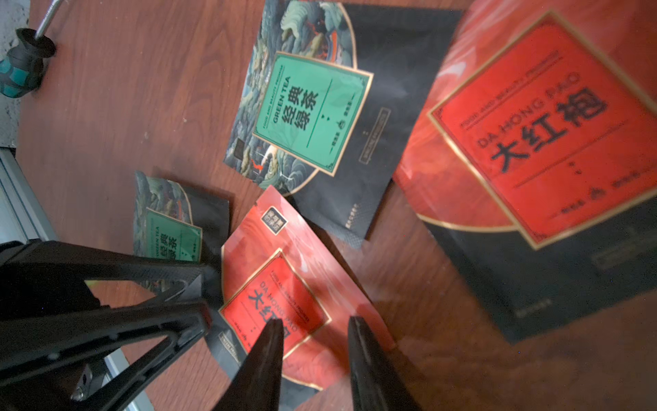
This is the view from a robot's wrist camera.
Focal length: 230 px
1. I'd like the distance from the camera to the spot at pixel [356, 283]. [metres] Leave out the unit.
0.097
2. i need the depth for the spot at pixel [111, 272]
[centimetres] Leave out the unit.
11.7
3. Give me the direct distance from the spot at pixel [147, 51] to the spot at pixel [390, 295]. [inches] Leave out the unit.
8.2
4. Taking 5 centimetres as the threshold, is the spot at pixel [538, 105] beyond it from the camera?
yes
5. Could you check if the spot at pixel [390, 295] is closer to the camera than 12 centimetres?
yes
